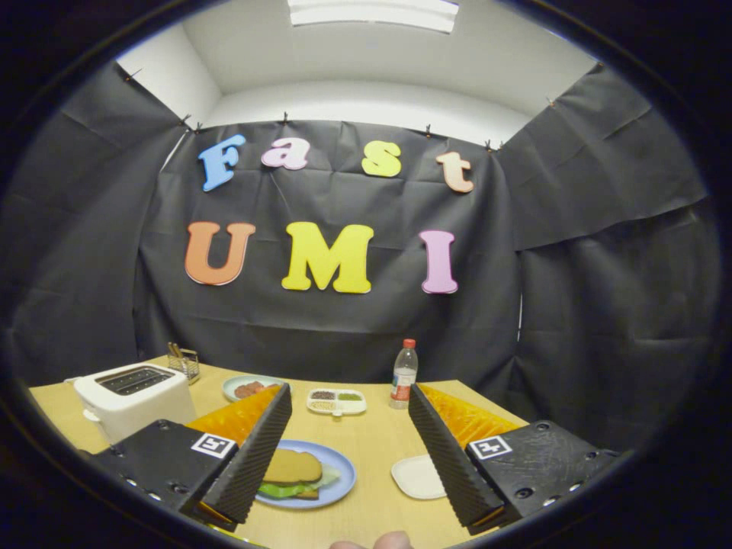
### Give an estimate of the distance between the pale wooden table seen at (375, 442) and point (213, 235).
approx. 102.0 cm

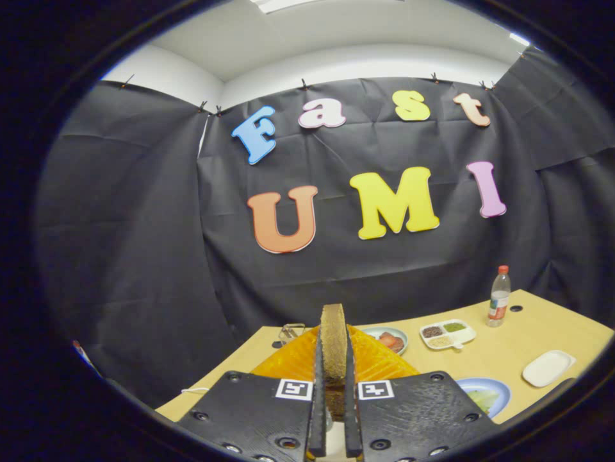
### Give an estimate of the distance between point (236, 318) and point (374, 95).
approx. 144.9 cm

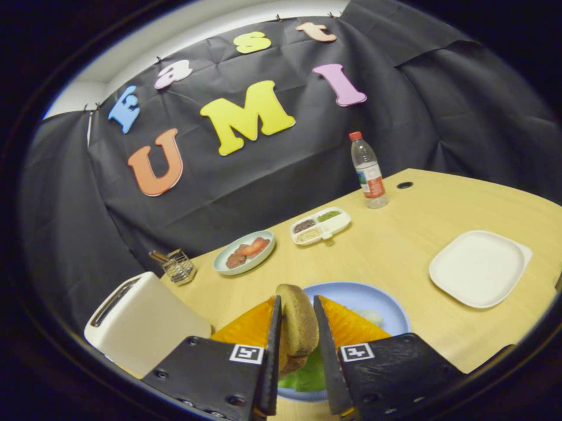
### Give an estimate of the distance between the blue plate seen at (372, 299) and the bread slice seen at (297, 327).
approx. 14.5 cm

